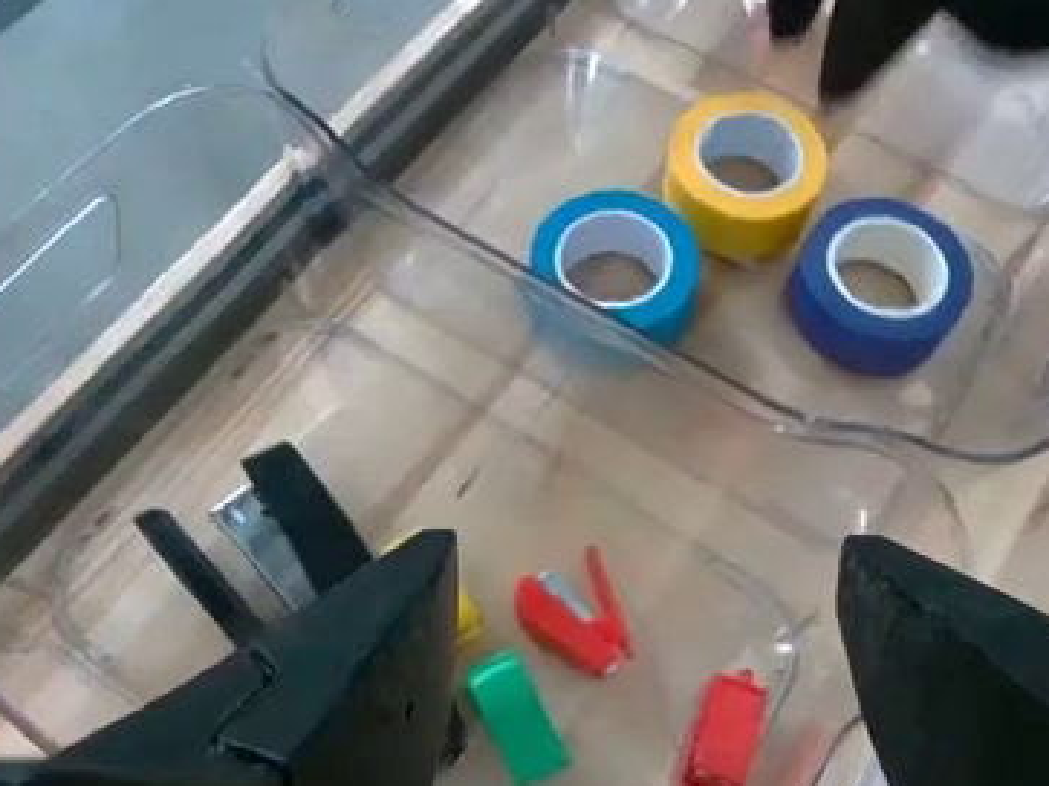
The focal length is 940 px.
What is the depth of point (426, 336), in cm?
36.1
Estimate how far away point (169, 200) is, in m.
0.37
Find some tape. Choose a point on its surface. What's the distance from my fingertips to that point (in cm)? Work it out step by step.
Where the fingertips would meet: at (654, 593), depth ~ 11.0 cm
Tape: at (749, 128), depth ~ 37.6 cm
Ahead = object depth - fingertip depth = 37.6 - 11.0 = 26.6 cm
Right of the fingertips ~ 6.3 cm
Down from the fingertips ~ -14.0 cm
Distance = sqrt(ahead**2 + right**2 + down**2) = sqrt(26.6**2 + 6.3**2 + (-14.0)**2) = 30.7 cm
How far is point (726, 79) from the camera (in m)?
0.41
